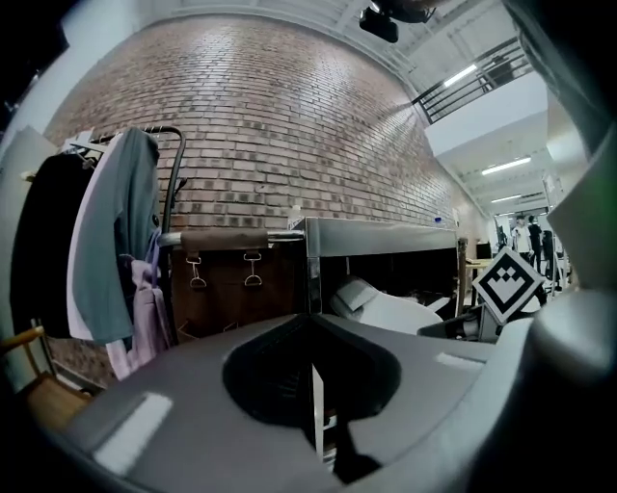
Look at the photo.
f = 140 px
The front-to-back separation from pixel (278, 240) back to pixel (234, 139) is 387 mm.
For pixel (376, 188) versus pixel (219, 194), closer to the camera is pixel (219, 194).
When pixel (343, 138) and pixel (308, 164) are compared by distance to the camera, the closer is pixel (308, 164).
The distance from pixel (376, 188) to pixel (219, 194) is 1063 mm.
Measured from the camera, pixel (325, 190) is 843 mm away.
Measured point to point, pixel (343, 138) and pixel (278, 240) are 1114 mm apart.
